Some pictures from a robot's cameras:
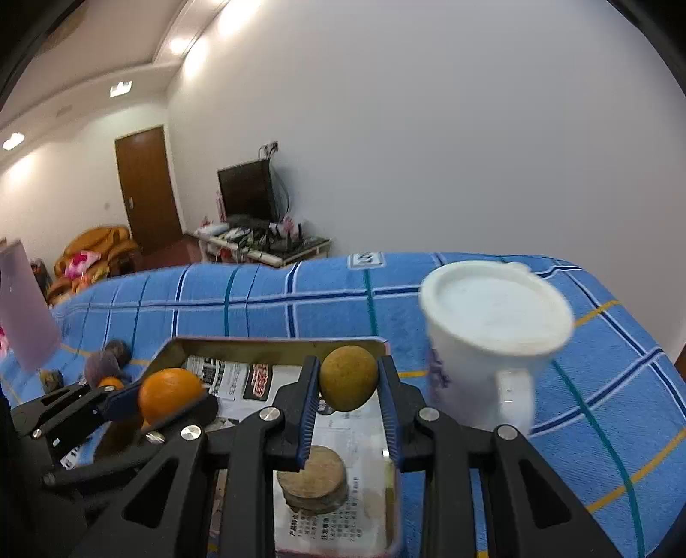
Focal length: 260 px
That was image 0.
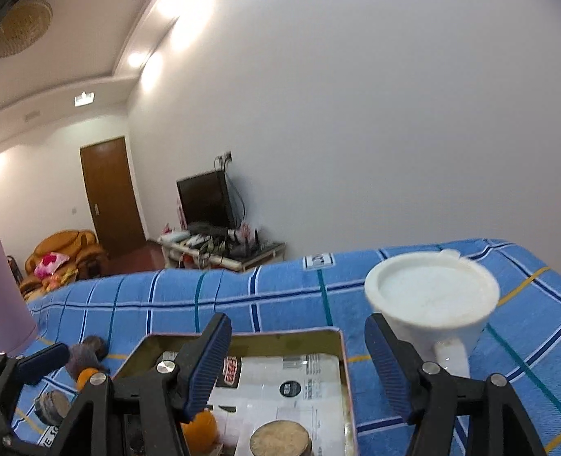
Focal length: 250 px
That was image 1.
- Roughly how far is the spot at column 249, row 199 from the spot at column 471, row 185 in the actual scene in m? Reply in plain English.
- Roughly 1.374 metres.
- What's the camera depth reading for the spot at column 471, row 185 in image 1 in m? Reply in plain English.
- Around 0.776 metres.
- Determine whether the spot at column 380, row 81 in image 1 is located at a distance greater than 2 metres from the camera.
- No.
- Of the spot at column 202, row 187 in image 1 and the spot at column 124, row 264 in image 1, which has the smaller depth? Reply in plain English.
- The closer one is the spot at column 202, row 187 in image 1.
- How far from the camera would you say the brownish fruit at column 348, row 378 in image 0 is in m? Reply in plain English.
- Looks like 0.105 metres.
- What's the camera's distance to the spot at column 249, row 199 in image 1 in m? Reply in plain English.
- Looks like 1.752 metres.
